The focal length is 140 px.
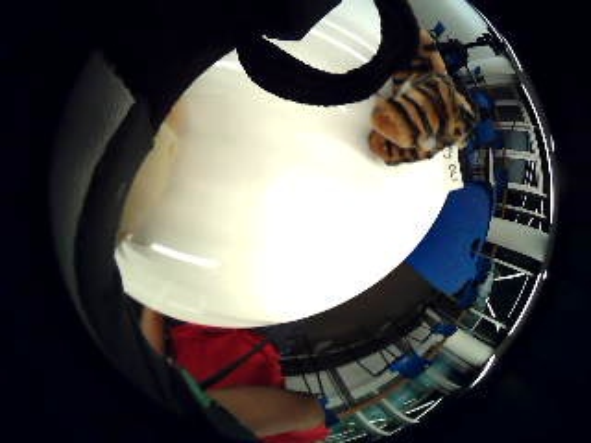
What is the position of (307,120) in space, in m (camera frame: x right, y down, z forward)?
(0.006, -0.077, 0.102)

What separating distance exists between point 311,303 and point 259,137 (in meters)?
0.17

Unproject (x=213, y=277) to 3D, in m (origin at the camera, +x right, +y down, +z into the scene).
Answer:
(-0.075, 0.056, 0.101)

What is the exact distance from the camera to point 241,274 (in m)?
0.11

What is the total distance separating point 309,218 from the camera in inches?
4.75

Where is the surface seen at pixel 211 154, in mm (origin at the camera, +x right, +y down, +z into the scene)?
(-65, -43, 86)

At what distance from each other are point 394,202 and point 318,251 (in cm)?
10.9

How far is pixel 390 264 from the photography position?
170 mm

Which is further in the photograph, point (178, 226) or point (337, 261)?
point (337, 261)

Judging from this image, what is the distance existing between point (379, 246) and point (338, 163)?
0.11 metres

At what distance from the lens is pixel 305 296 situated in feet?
0.45

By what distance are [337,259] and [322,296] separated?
4.9 cm

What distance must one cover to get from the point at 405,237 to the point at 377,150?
0.433ft

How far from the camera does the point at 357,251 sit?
0.474 ft

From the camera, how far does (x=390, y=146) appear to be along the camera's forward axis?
103 mm

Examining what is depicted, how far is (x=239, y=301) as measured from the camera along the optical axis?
0.370 feet

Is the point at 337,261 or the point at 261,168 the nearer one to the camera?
the point at 261,168

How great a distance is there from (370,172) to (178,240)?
18.6cm

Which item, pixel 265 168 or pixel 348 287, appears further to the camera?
pixel 348 287

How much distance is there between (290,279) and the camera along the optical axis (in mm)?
127

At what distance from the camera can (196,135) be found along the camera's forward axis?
0.261ft
